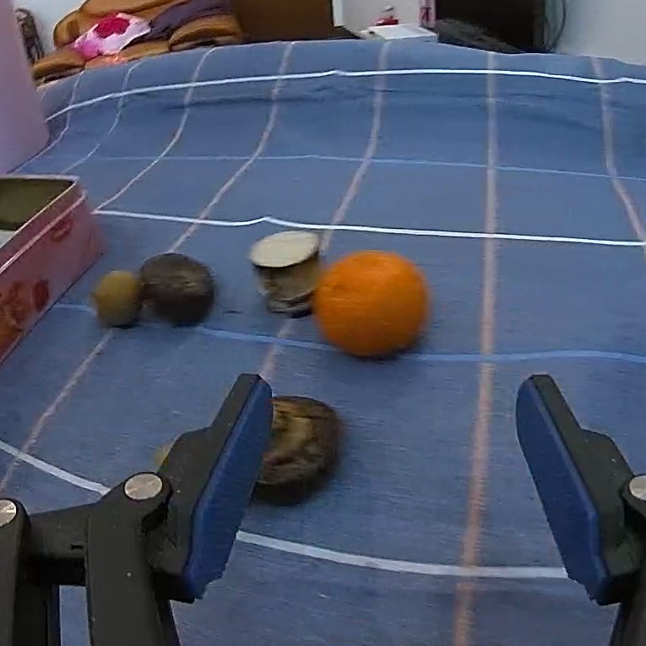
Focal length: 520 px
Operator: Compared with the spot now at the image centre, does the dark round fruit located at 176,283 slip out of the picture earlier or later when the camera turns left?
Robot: Later.
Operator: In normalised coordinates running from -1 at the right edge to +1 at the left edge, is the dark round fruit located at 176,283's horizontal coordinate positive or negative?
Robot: Positive.
